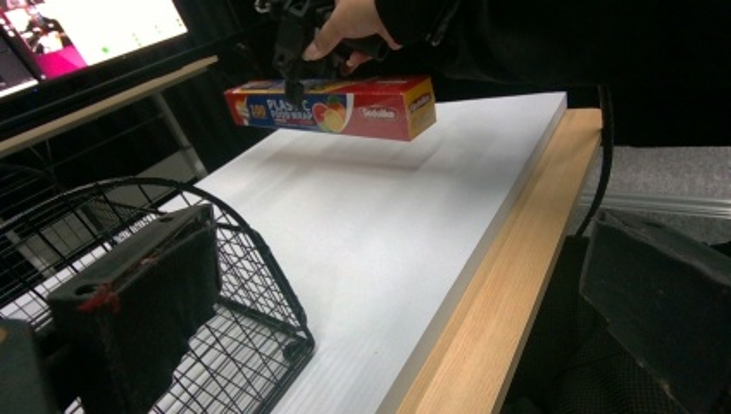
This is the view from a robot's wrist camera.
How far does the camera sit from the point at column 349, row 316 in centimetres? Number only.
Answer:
27.0
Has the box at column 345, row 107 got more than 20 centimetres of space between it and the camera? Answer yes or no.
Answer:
yes
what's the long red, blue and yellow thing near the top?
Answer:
it's a box of plastic food wrap.
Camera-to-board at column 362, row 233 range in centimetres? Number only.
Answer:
35.4
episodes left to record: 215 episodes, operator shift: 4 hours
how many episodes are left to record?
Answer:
215 episodes
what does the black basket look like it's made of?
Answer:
metal wire, it seems
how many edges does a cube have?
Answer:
12 edges
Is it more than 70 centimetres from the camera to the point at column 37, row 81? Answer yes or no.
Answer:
yes
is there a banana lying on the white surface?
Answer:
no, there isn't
